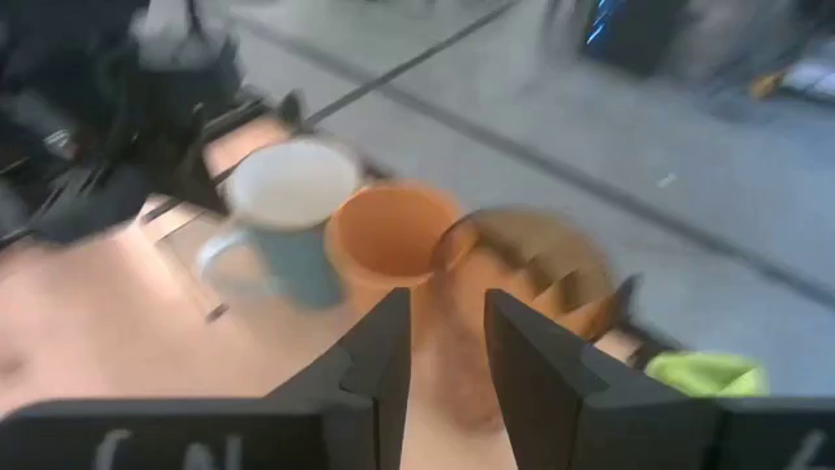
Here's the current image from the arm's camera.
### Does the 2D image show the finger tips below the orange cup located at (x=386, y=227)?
Yes.

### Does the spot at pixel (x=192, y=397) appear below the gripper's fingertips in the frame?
Yes.

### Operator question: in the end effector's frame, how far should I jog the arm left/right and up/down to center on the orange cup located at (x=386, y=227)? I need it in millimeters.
Move 32 mm to the left and 47 mm down.

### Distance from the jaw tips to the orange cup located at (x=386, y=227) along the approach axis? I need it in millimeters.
189 mm along the approach axis.

